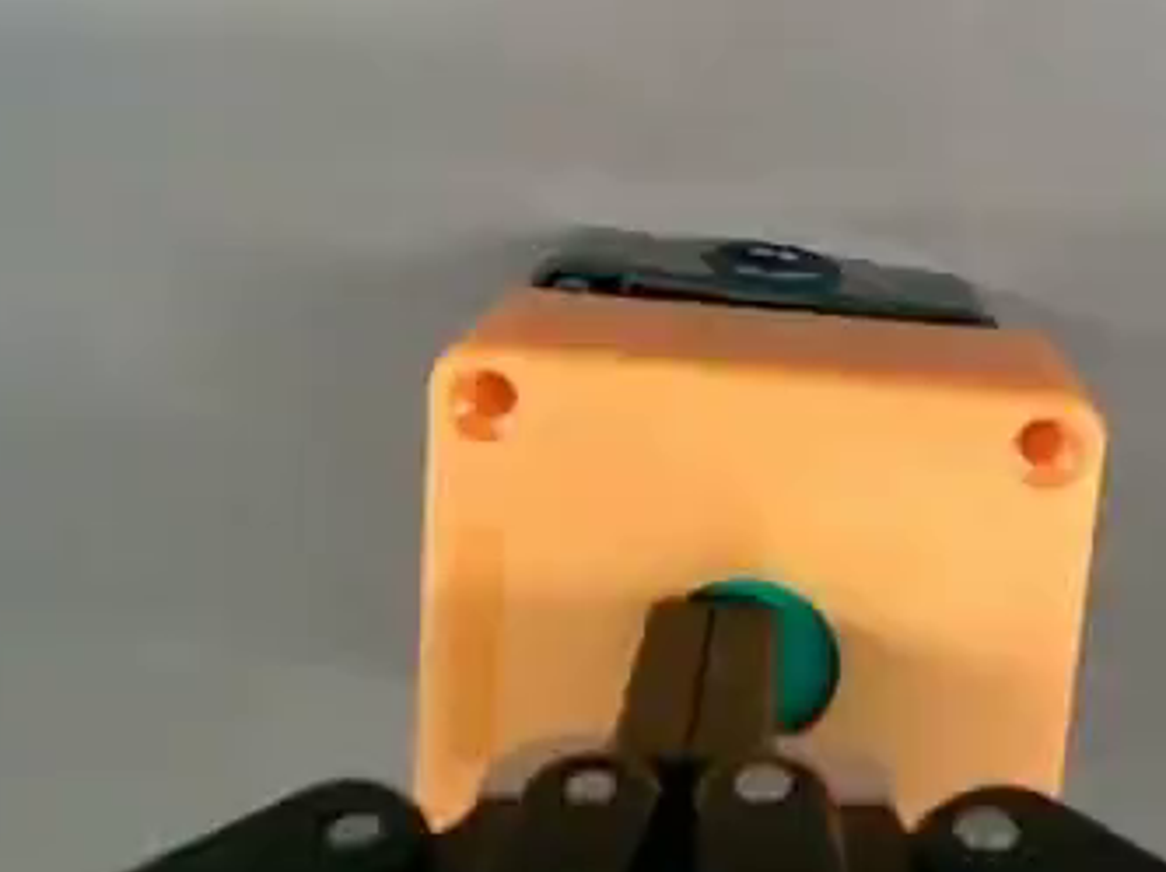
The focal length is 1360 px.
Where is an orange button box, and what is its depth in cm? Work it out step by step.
Position in the image: (754, 502)
Edge pixels: (426, 522), (1095, 542)
Span in pixels = sqrt((1095 - 426)^2 + (542 - 522)^2) = 669 px
Physical span: about 7.9 cm
Depth = focal length * physical span / span in pixels = 1360 * 7.9 / 669 = 16.1 cm
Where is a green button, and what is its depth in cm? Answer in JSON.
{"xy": [803, 656], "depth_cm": 16.2}
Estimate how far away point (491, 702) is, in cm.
16.4
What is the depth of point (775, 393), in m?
0.16
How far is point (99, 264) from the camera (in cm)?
22.9
